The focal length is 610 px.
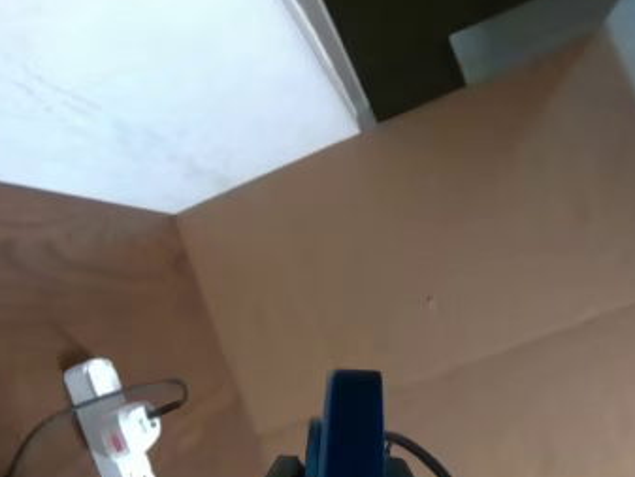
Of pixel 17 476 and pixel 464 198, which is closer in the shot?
pixel 17 476

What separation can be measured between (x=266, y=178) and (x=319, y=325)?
0.259 metres

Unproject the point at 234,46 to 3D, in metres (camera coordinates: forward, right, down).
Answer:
(0.537, -0.070, -0.164)

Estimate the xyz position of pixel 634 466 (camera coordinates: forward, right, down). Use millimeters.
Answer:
(877, 477, 343)

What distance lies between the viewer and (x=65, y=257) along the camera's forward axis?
2.366ft

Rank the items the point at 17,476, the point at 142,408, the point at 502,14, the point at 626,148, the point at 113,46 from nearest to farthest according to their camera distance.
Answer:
the point at 113,46
the point at 17,476
the point at 142,408
the point at 626,148
the point at 502,14

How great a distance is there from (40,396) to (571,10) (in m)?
0.932

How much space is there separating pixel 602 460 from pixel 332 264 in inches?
20.22

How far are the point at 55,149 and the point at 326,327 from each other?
0.523 m

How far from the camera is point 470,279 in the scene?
37.16 inches

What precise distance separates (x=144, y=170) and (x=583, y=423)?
2.387 feet

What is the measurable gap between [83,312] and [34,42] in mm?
363

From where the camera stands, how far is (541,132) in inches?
36.30

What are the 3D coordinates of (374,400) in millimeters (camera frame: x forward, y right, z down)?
(79, 7, 21)

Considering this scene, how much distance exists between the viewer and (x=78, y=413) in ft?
2.035

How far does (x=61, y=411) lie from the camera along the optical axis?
0.604 metres

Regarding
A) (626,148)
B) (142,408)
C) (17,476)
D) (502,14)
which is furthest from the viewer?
(502,14)

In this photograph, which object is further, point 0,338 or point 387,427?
point 387,427

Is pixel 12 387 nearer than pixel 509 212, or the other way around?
pixel 12 387

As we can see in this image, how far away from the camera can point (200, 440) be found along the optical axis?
85.0 cm

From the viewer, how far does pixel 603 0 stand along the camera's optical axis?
0.983 m

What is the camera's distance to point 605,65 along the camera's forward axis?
901 mm

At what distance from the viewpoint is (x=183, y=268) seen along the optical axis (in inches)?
40.30
